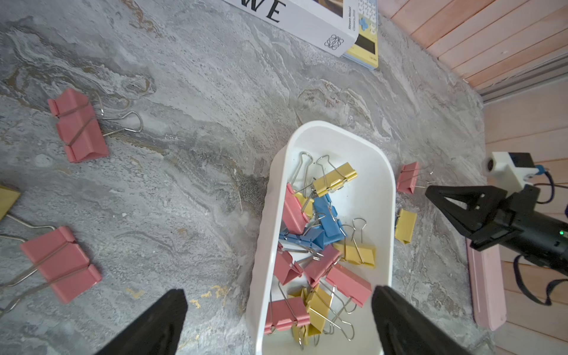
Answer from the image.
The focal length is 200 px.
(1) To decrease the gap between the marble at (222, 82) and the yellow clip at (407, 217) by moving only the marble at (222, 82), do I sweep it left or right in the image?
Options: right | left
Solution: right
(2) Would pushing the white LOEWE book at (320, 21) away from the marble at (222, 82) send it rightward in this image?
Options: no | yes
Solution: yes
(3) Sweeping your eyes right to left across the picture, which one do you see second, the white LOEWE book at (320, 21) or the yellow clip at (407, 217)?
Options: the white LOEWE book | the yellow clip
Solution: the white LOEWE book
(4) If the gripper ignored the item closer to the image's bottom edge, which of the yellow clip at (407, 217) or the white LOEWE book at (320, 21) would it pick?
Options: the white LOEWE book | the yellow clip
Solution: the white LOEWE book
